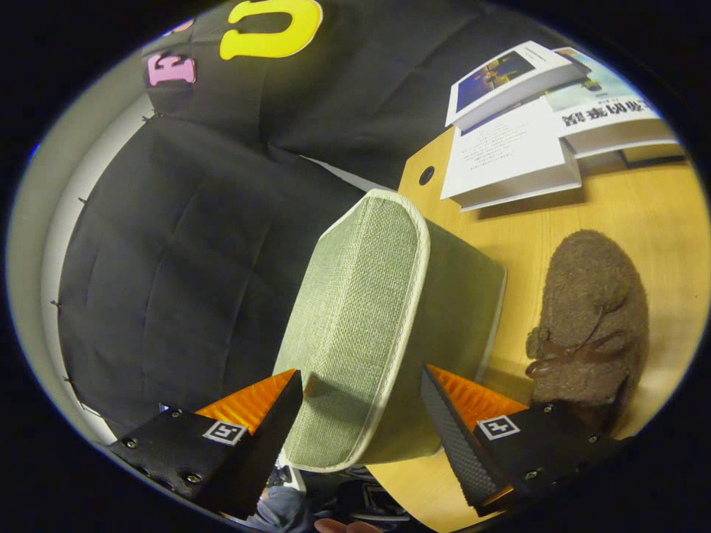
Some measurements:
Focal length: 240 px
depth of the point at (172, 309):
707 mm
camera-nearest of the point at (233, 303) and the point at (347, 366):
the point at (347, 366)
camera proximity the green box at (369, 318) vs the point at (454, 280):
the green box at (369, 318)
